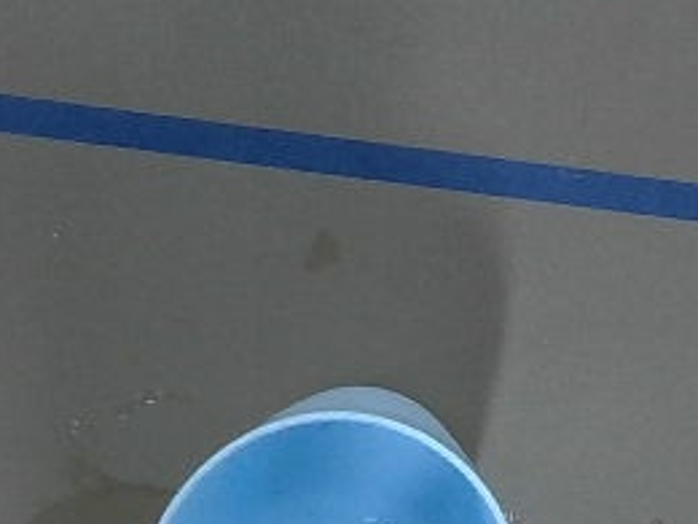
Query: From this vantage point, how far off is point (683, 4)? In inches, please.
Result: ~12.4 in.
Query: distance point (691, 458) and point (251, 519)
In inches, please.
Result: ~4.6 in.
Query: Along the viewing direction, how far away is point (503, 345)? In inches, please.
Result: ~13.0 in.
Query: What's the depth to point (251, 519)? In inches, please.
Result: ~12.9 in.
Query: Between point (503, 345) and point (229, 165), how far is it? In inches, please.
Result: ~3.4 in.
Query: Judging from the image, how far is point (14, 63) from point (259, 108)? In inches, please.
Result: ~2.6 in.
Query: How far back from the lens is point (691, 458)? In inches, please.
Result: ~12.9 in.
